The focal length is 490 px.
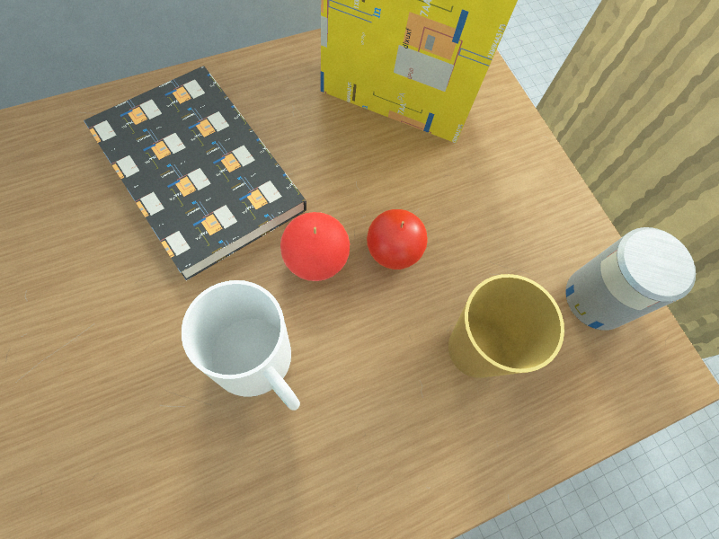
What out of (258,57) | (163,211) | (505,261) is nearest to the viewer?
(163,211)

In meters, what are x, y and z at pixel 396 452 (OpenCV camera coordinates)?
(0.036, 0.177, 0.474)

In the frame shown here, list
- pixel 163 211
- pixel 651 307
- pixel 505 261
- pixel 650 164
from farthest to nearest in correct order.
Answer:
pixel 650 164, pixel 505 261, pixel 163 211, pixel 651 307

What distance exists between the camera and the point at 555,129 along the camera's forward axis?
111.6 centimetres

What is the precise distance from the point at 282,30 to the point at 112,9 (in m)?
0.310

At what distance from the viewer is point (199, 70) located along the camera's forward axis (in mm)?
593

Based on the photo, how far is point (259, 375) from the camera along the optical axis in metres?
0.402

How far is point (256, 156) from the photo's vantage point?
0.555m

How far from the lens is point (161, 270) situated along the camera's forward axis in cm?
52.2

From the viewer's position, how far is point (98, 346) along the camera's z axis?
488 mm

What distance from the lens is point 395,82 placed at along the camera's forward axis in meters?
0.562

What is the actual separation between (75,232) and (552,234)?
536 millimetres

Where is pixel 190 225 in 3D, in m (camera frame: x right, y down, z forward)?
(-0.179, -0.047, 0.518)

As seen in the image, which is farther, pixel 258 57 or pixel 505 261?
pixel 258 57

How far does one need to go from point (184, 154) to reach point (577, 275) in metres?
0.451

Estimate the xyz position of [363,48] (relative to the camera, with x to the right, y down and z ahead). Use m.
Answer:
(0.004, -0.242, 0.536)

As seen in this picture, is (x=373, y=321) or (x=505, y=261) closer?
(x=373, y=321)

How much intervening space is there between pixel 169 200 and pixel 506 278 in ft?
1.168

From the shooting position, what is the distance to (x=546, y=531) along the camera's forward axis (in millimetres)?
1101

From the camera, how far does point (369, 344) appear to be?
511mm

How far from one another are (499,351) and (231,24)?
0.779 meters

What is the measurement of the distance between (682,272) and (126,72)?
944 mm

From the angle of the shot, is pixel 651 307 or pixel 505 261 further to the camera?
pixel 505 261
